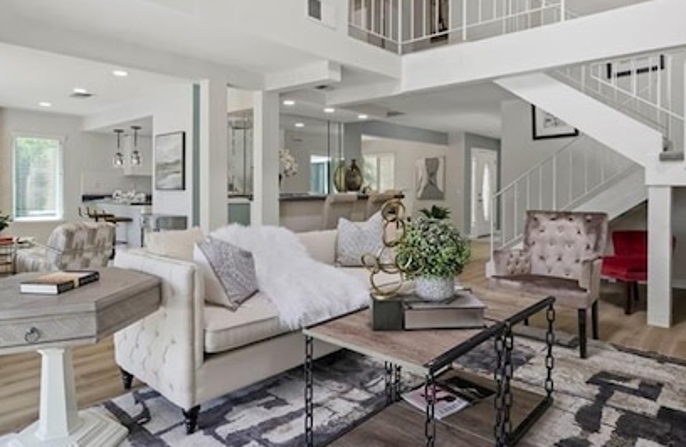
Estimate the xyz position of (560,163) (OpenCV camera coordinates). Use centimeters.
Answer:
(271, -76, 568)

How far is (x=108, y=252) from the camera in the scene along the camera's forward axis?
16.3 ft

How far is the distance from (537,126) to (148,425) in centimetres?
536

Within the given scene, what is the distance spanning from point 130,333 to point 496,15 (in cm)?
490

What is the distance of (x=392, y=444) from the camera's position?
203 cm

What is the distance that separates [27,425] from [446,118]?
6802 mm

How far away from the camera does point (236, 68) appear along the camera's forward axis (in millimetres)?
4731

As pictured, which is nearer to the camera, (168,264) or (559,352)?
(168,264)

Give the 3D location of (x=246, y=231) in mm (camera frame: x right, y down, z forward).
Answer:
(-633, 36, 3127)

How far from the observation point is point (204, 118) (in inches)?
187

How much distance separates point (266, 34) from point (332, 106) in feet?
8.19

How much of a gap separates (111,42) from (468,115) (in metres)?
5.22

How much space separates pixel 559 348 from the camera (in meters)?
3.28

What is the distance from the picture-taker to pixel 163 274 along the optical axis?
7.55 feet

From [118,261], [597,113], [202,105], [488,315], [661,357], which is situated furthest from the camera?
[202,105]

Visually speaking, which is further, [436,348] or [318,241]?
[318,241]

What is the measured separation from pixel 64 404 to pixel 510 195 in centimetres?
548

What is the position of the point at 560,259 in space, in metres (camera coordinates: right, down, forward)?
(1.78, 0.28, 3.80)

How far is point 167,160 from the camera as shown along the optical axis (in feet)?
20.0

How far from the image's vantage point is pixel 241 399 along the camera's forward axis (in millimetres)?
2574

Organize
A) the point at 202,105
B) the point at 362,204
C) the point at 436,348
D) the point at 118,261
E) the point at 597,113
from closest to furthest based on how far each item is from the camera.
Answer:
the point at 436,348 → the point at 118,261 → the point at 597,113 → the point at 202,105 → the point at 362,204

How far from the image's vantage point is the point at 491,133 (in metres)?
10.0

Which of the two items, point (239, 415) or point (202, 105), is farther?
point (202, 105)
